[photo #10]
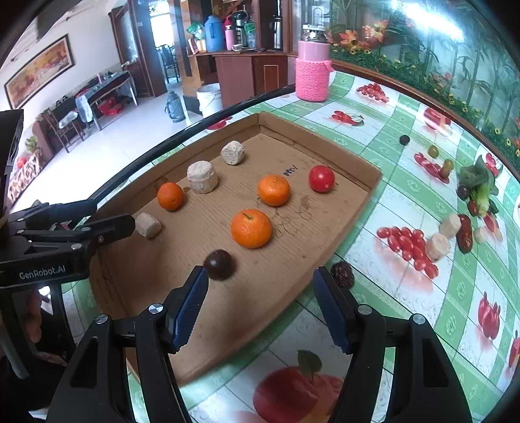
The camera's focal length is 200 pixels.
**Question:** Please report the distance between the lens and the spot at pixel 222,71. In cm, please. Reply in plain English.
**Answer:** The spot at pixel 222,71 lies at roughly 127.5 cm from the camera.

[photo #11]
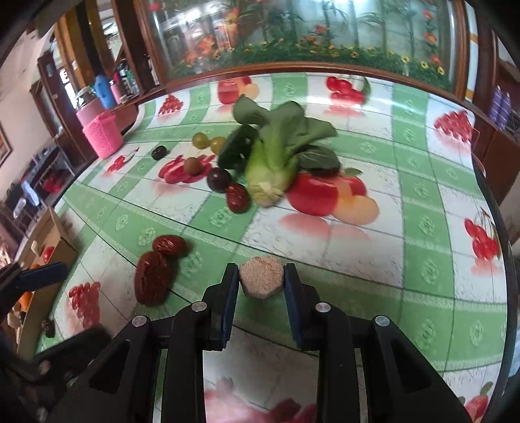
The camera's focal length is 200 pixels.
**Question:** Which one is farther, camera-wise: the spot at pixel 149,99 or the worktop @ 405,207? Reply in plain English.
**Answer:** Between the spot at pixel 149,99 and the worktop @ 405,207, the greater distance from the camera belongs to the spot at pixel 149,99.

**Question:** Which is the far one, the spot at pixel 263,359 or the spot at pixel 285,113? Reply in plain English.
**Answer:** Of the pair the spot at pixel 263,359 and the spot at pixel 285,113, the one farther out is the spot at pixel 285,113.

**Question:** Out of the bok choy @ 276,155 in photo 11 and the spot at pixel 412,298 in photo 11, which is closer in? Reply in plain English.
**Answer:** Comparing the bok choy @ 276,155 in photo 11 with the spot at pixel 412,298 in photo 11, the nearer to the camera is the spot at pixel 412,298 in photo 11.

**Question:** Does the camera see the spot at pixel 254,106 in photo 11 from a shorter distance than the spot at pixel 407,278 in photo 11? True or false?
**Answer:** false

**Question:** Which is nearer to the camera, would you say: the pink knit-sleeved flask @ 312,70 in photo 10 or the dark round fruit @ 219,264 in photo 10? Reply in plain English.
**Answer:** In the comparison between the pink knit-sleeved flask @ 312,70 in photo 10 and the dark round fruit @ 219,264 in photo 10, the closer to the camera is the dark round fruit.

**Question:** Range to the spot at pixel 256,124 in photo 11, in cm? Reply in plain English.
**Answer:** The photo places the spot at pixel 256,124 in photo 11 at a depth of 17.2 cm.

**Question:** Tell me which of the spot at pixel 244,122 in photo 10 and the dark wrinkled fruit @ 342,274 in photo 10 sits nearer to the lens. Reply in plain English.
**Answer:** Comparing the spot at pixel 244,122 in photo 10 and the dark wrinkled fruit @ 342,274 in photo 10, the smaller distance from the camera belongs to the dark wrinkled fruit @ 342,274 in photo 10.

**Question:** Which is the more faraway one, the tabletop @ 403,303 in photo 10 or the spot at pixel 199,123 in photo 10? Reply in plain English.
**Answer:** Given the tabletop @ 403,303 in photo 10 and the spot at pixel 199,123 in photo 10, the farther one from the lens is the spot at pixel 199,123 in photo 10.

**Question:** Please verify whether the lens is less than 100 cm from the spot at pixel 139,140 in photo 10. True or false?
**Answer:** false

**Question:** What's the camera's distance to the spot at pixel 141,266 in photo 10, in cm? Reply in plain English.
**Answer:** The distance from the camera to the spot at pixel 141,266 in photo 10 comes out to 17.5 cm.

